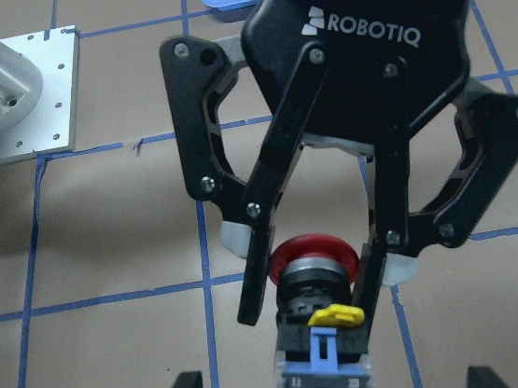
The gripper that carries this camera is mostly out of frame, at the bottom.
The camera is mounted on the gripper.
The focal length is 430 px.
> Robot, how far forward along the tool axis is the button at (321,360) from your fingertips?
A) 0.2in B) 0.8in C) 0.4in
B)
